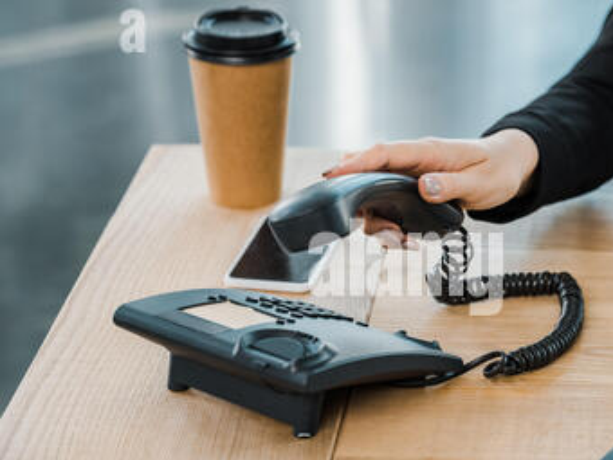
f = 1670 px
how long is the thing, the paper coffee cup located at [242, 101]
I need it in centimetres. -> 15
